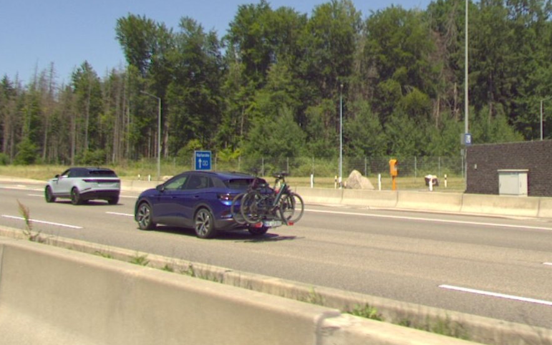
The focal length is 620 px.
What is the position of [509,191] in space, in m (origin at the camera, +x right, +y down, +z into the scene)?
(10.90, 0.88, 27.96)

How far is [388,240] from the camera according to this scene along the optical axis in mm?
15632

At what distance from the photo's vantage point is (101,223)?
20883 mm

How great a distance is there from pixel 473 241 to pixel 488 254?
8.67 ft

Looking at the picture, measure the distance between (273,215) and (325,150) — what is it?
60392 millimetres

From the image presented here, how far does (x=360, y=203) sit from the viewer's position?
13.0 meters

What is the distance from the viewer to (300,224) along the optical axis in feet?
42.7

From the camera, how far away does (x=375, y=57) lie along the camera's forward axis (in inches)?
3025

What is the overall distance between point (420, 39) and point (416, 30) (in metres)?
2.09

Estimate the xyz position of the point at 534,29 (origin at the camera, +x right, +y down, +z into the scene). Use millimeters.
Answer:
(32570, -17586, 74351)

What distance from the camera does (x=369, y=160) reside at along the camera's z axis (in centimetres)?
6919

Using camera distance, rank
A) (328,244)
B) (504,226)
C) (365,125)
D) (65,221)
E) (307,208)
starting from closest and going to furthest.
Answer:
(307,208), (328,244), (504,226), (65,221), (365,125)

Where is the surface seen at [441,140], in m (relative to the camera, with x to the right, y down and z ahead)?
(19.68, -3.60, 71.60)

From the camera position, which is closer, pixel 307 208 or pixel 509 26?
pixel 307 208

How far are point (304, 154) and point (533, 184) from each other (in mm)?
48807

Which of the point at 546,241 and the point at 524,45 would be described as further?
the point at 524,45

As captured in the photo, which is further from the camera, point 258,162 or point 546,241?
point 258,162

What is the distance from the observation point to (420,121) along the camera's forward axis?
74071mm

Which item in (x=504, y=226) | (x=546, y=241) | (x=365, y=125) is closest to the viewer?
(x=546, y=241)

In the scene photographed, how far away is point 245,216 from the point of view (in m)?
14.1

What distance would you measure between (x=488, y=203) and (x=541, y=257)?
1276cm

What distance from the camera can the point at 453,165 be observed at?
69390mm

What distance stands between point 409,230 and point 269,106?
57070mm
